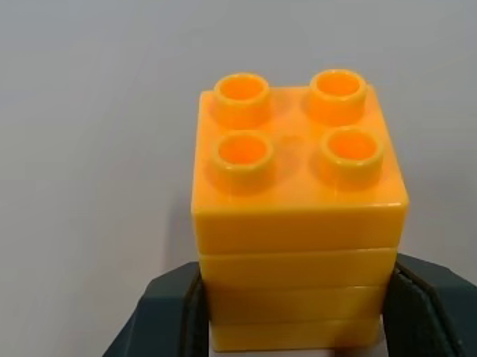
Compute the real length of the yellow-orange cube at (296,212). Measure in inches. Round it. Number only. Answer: 2
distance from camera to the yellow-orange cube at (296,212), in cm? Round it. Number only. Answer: 8
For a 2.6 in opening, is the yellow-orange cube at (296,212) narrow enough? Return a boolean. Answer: true
